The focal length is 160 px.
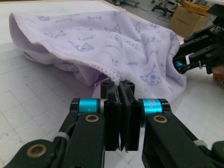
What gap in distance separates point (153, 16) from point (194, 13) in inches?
33.27

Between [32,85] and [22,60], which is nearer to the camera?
[32,85]

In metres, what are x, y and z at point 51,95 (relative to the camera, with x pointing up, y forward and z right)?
(-0.013, 0.187, -0.072)

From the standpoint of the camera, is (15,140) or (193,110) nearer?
(15,140)

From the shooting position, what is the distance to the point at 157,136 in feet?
0.203

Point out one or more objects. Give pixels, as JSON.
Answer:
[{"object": "stitched hem", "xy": [106, 70]}]

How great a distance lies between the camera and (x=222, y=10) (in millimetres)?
233

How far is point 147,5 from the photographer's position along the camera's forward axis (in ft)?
12.110

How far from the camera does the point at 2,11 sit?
317 millimetres

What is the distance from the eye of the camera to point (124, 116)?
0.082 meters

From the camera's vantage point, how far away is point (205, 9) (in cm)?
238.0

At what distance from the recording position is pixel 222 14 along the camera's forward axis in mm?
232

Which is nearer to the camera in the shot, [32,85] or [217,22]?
[32,85]

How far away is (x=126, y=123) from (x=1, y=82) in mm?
171

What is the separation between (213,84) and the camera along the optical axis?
317 mm

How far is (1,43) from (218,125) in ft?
1.101

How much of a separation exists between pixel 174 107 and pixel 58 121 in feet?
0.518

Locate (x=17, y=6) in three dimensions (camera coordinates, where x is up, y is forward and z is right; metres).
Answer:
(0.176, 0.354, -0.216)
